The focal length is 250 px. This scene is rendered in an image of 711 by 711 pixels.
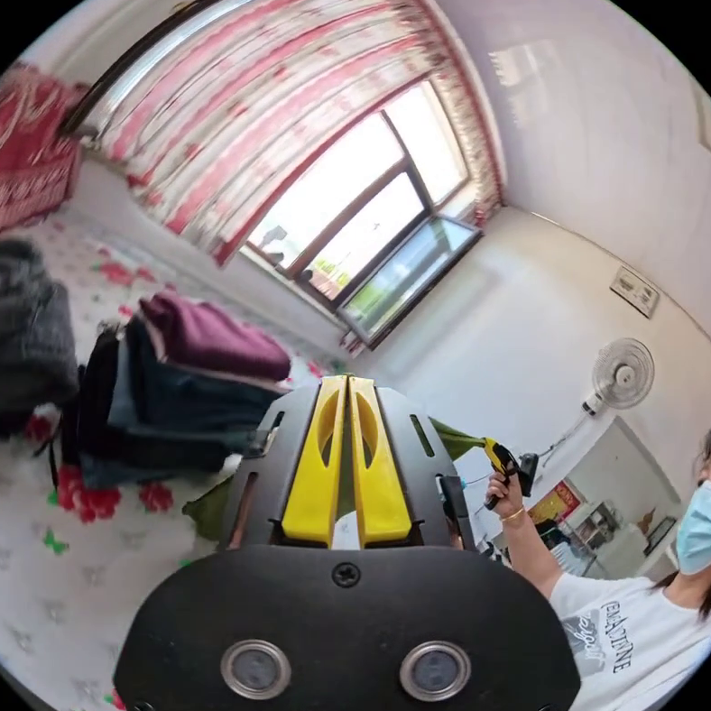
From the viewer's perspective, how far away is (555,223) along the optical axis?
2.138 metres

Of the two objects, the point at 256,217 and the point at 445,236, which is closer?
the point at 256,217

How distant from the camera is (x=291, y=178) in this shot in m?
1.731

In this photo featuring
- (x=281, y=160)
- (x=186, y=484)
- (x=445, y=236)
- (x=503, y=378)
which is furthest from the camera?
(x=445, y=236)

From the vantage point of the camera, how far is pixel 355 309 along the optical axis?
2.847 meters

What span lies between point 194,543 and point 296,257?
7.697 feet

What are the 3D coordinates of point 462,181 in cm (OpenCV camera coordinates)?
(126.2, -208.4, 248.8)

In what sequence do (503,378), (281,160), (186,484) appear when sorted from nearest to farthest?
(186,484)
(281,160)
(503,378)

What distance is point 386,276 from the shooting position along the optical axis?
2.778 metres

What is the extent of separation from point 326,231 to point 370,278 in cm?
72.3

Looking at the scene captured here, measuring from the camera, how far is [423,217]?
2623 millimetres

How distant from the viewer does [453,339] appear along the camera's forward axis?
2463 millimetres

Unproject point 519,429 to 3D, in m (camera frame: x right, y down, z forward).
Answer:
(1.424, 0.615, 1.867)

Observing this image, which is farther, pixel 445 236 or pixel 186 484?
pixel 445 236

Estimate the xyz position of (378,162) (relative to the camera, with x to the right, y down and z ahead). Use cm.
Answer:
(22.2, -183.8, 203.5)

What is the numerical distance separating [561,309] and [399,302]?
167.2cm

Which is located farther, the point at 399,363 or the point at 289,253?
the point at 399,363

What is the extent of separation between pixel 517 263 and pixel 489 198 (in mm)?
869

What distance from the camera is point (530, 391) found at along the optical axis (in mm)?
1916

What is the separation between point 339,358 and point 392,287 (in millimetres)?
1003

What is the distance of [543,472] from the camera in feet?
5.386

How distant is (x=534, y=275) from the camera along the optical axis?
217.4 cm

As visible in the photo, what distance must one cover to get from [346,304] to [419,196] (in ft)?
4.819
